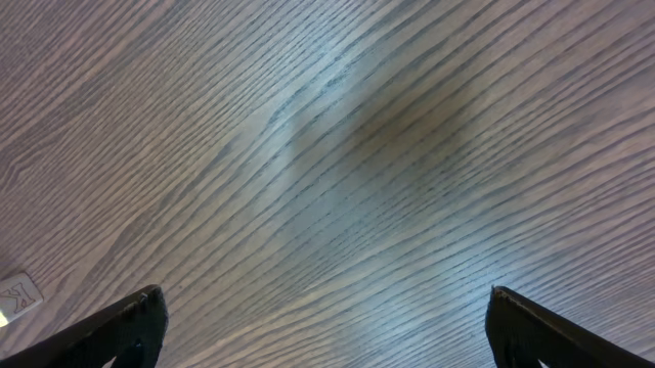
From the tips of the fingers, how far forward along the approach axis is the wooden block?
Around 5.2 in.
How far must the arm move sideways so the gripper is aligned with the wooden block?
Left by 9.8 in.
